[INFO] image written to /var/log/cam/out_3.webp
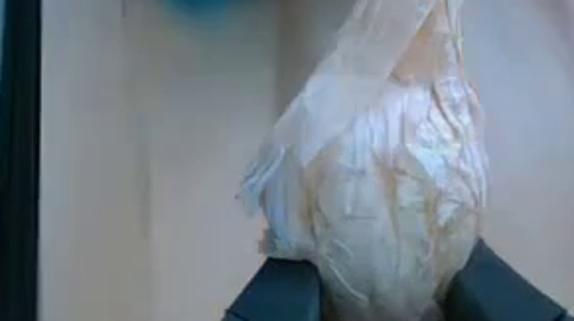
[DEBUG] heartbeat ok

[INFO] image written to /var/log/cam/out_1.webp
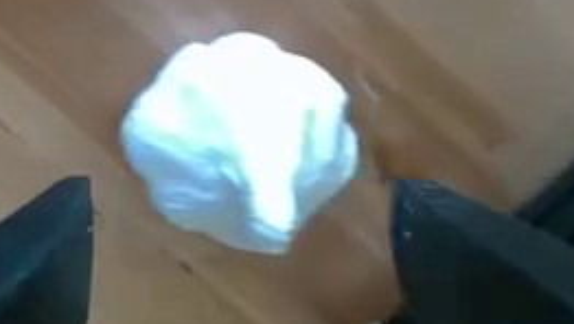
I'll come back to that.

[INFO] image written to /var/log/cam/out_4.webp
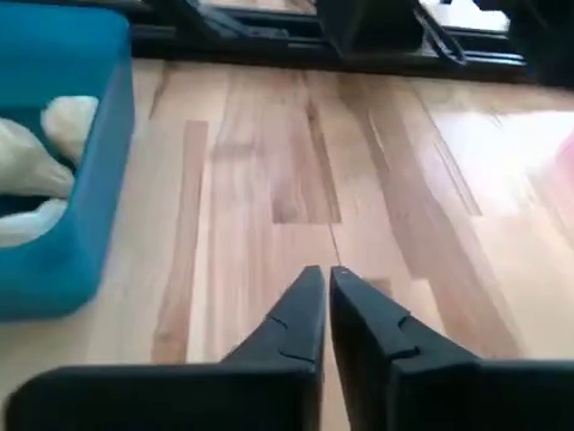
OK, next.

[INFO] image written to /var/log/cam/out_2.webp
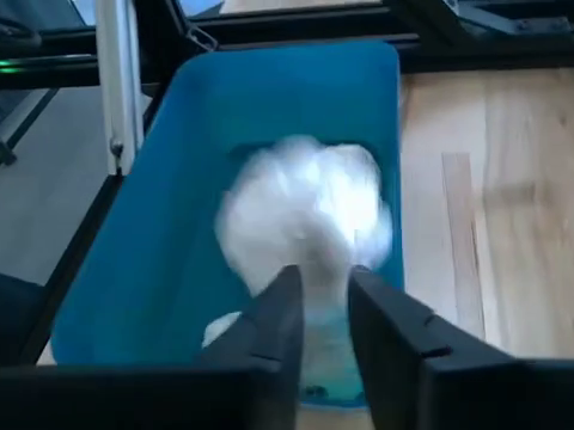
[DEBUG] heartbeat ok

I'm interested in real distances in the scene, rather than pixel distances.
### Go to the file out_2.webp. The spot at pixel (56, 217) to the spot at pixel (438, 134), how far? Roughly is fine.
about 136 centimetres

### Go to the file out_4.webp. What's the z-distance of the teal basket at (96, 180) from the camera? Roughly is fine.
about 18 centimetres

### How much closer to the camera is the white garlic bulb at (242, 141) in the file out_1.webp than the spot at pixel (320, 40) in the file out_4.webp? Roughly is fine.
19 centimetres

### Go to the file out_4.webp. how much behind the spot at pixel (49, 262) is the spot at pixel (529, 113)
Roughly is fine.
about 20 centimetres

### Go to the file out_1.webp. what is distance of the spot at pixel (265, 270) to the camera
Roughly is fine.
about 23 centimetres

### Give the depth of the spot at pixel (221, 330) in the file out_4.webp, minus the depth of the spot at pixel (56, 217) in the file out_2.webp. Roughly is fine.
-111 centimetres

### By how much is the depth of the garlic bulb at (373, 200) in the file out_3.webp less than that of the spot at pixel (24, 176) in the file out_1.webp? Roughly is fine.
11 centimetres

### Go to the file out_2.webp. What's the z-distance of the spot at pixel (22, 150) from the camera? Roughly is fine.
about 156 centimetres

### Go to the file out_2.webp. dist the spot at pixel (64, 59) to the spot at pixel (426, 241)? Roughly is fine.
about 36 centimetres

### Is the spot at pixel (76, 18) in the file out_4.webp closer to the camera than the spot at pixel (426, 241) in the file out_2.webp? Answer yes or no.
no

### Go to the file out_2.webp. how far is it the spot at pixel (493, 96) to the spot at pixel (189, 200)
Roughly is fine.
about 21 centimetres

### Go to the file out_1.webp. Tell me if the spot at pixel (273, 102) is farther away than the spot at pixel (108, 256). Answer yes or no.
no

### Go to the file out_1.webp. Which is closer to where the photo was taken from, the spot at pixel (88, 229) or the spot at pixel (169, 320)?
the spot at pixel (88, 229)

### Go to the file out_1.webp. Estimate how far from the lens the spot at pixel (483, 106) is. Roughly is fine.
about 22 centimetres

